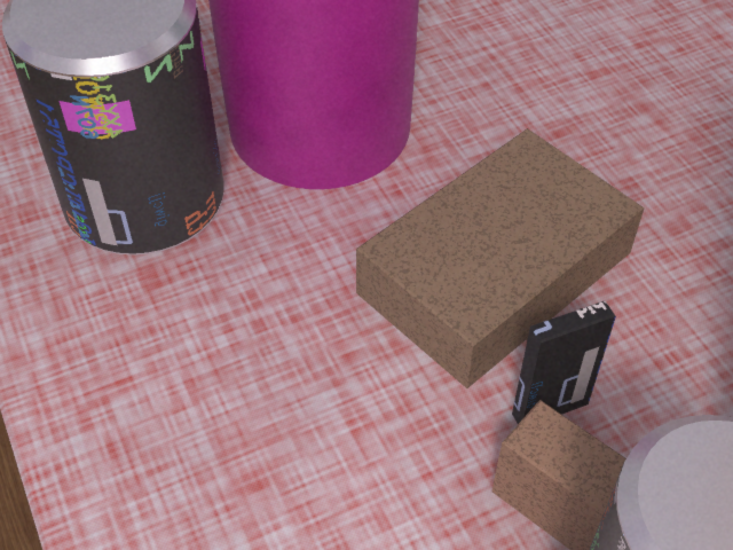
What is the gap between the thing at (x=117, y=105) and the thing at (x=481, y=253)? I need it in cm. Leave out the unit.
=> 8
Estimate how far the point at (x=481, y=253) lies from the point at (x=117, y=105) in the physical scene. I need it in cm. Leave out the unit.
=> 15
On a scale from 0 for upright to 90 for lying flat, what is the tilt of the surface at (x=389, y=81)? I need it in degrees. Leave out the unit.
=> 1
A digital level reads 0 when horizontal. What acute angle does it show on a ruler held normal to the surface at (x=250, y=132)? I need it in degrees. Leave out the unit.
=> 1
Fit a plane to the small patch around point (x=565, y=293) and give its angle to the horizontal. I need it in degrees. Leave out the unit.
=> 90
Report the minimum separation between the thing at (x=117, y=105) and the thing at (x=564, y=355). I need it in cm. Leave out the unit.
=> 16
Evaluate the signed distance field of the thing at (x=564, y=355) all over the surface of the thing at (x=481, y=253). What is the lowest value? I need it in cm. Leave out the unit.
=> 2
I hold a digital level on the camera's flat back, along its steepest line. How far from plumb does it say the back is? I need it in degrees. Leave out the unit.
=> 51
